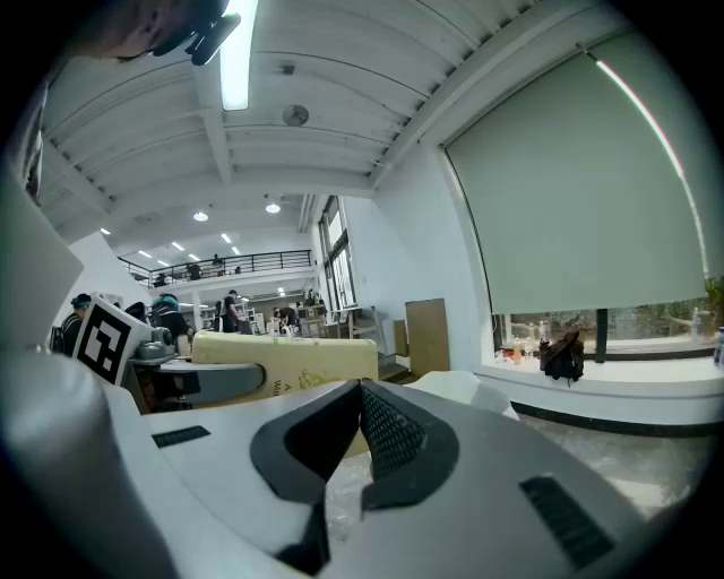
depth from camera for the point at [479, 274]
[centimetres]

134 centimetres

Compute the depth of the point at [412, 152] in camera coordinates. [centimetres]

161 centimetres

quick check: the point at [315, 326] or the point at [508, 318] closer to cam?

The point at [508, 318]

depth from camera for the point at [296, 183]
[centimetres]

185 centimetres

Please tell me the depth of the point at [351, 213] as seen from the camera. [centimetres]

324 centimetres

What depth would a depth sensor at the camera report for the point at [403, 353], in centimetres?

221 centimetres

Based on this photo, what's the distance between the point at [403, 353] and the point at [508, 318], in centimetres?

135 centimetres

